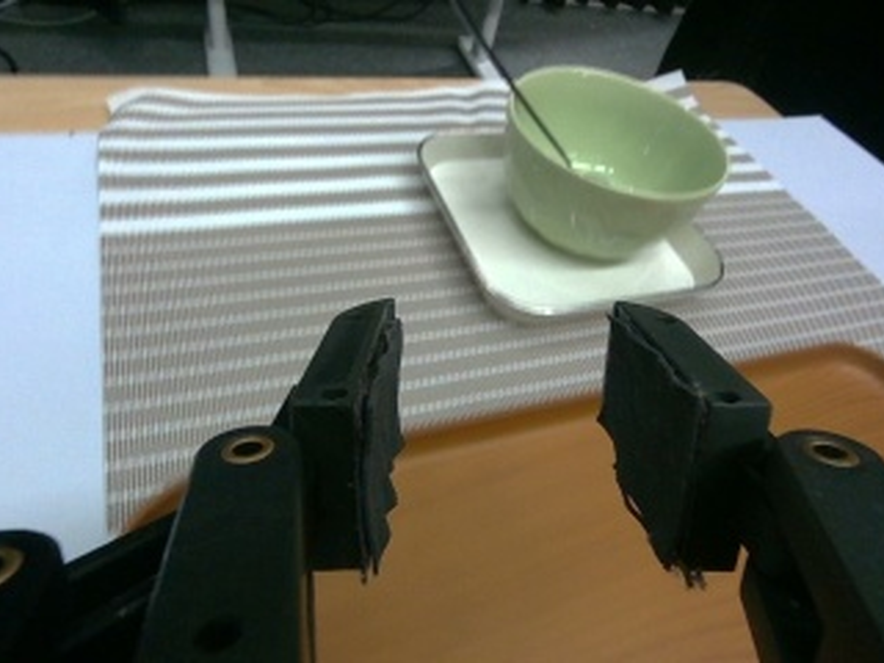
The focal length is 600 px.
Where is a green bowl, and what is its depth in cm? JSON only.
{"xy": [603, 203], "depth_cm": 28.4}
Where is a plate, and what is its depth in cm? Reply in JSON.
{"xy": [542, 283], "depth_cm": 32.3}
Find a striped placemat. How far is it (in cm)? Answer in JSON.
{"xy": [274, 225], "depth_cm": 31.4}
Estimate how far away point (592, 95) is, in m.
0.356
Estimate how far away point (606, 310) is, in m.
0.315
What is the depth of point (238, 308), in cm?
27.4
